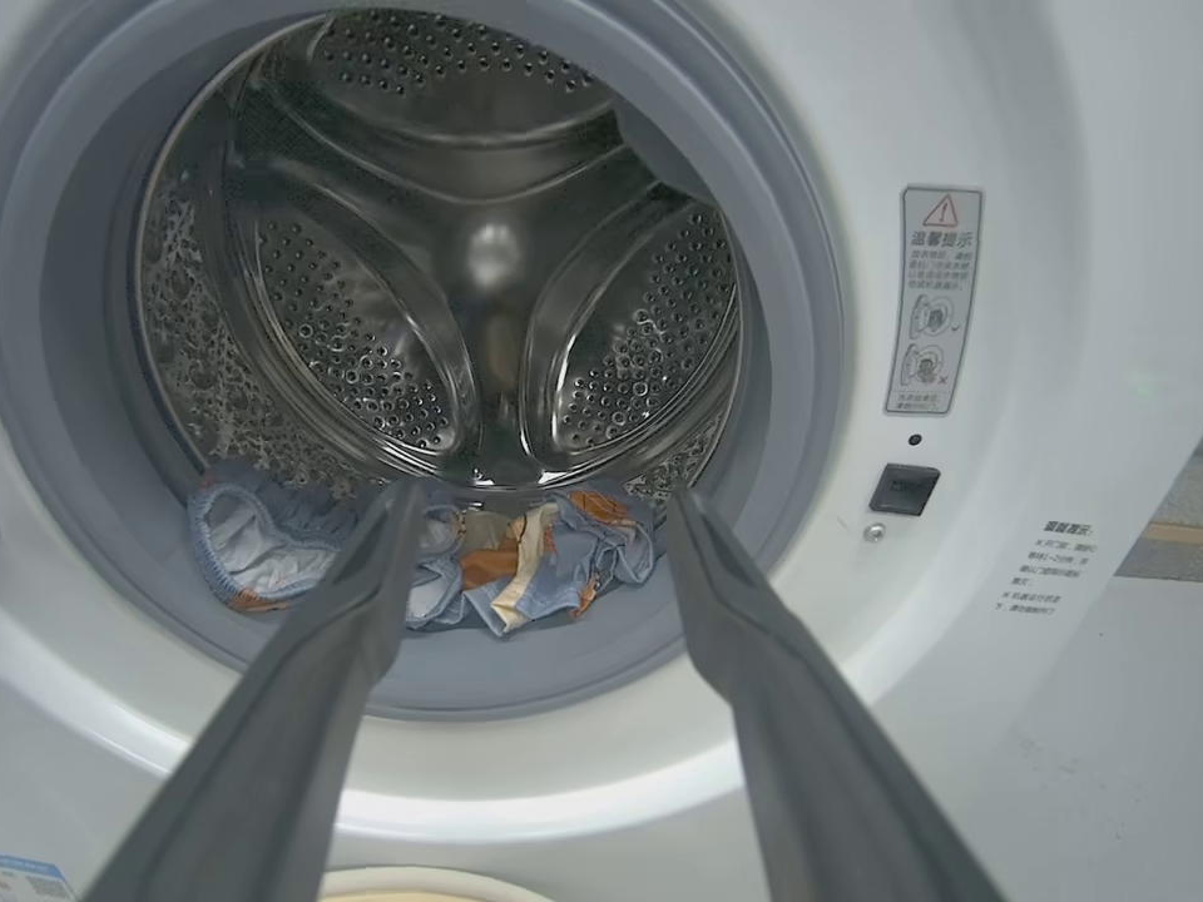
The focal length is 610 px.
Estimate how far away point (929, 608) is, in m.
0.269
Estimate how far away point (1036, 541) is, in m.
0.244
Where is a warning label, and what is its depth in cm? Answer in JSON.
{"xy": [936, 208], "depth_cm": 20.2}
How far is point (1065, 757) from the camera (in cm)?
72.3
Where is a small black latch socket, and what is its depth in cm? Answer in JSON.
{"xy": [902, 490], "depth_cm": 25.5}
